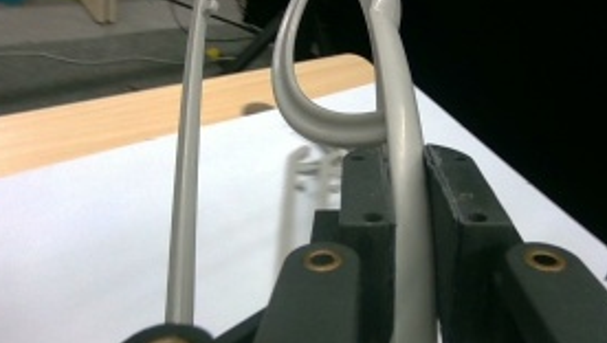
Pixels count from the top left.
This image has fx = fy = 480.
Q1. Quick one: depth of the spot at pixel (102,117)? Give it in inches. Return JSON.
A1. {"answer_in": 20.7}

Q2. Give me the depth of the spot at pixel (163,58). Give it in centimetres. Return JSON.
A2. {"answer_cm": 171.4}

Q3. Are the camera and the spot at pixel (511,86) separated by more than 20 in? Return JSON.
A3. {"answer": true}

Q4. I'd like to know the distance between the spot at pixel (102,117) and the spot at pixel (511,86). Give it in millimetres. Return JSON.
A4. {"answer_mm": 919}

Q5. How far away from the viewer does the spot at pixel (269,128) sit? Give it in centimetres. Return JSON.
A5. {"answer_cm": 55.6}

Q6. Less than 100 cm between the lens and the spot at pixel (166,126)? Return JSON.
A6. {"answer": true}

